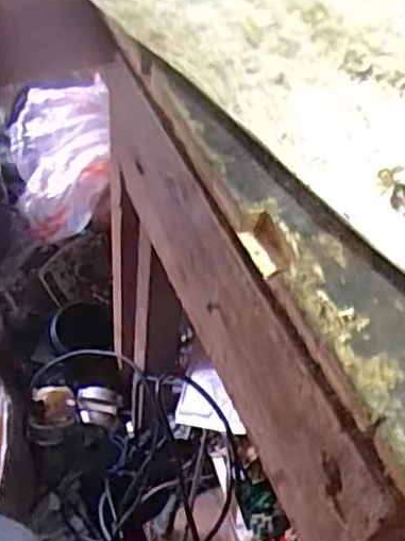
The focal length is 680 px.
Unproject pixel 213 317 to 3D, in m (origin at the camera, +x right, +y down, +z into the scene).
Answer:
(0.007, 0.032, 0.471)

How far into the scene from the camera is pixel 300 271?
0.314 m

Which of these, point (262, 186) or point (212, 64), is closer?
point (262, 186)

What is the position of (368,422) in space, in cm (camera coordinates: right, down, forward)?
(6.5, 6.0, 27.5)

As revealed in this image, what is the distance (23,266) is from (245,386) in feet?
2.836

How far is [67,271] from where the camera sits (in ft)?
3.940

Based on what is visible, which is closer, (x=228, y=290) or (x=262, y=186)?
(x=262, y=186)

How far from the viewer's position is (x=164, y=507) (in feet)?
2.837

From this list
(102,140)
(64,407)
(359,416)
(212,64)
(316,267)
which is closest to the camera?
(359,416)

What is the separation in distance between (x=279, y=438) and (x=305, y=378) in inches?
3.04

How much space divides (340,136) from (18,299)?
0.961 metres

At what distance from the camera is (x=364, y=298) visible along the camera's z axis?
1.004 feet

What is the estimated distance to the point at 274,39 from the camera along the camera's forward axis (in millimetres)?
431

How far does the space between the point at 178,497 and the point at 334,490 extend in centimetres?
51.8

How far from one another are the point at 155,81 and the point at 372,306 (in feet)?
0.643

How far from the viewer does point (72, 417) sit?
3.359 feet

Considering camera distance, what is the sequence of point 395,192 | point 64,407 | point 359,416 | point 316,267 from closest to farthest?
point 359,416 < point 316,267 < point 395,192 < point 64,407

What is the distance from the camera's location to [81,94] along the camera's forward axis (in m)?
1.206

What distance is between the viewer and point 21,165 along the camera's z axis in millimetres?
1224

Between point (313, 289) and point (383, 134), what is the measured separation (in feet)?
0.408

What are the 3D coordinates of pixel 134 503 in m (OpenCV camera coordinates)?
(-0.090, 0.306, 0.901)

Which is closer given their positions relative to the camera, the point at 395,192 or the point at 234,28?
the point at 395,192

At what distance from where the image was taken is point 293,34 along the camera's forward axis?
0.437 m
